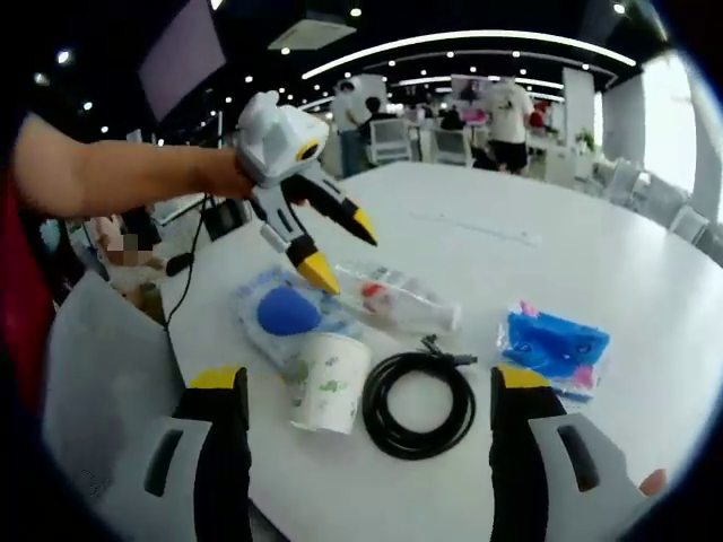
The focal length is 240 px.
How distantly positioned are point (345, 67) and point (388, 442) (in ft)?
20.090

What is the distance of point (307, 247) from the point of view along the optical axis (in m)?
0.223

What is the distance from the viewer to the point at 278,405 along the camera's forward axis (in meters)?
0.208

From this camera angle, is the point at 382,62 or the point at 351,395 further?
the point at 382,62

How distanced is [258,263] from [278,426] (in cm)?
35.2

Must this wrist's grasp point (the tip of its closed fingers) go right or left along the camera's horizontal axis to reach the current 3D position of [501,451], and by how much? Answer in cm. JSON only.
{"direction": "right", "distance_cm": 3.5}

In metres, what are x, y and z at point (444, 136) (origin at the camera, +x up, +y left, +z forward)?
(1.390, -0.829, 2.187)

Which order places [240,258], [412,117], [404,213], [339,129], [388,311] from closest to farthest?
[388,311] < [240,258] < [404,213] < [412,117] < [339,129]

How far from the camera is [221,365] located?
25.5 cm

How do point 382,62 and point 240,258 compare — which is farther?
point 382,62

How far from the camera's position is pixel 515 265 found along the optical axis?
0.348 meters

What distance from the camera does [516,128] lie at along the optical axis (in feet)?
5.996

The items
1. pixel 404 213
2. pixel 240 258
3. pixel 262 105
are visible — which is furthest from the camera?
pixel 404 213

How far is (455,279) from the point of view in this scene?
344mm

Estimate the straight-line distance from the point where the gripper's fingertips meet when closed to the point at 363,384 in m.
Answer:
0.086

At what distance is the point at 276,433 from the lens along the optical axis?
18.1 cm

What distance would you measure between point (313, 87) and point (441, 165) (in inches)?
204.78

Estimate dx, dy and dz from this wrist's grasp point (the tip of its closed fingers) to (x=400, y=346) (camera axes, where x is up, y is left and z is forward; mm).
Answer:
(-35, -27, 133)

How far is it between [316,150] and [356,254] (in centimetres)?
25.3

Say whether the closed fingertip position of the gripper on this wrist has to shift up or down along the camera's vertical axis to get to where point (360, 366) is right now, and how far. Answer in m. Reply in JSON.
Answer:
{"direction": "down", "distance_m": 0.032}

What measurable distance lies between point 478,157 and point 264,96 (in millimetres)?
2602

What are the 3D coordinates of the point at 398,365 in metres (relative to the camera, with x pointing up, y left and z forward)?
(-0.098, -0.032, 0.224)

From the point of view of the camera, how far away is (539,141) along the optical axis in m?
2.093

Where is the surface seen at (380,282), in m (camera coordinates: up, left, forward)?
(-0.019, -0.016, 0.280)

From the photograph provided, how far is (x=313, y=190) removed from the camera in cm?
25.7

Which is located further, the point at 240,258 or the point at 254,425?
the point at 240,258

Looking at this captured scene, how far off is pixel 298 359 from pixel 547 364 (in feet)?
0.824
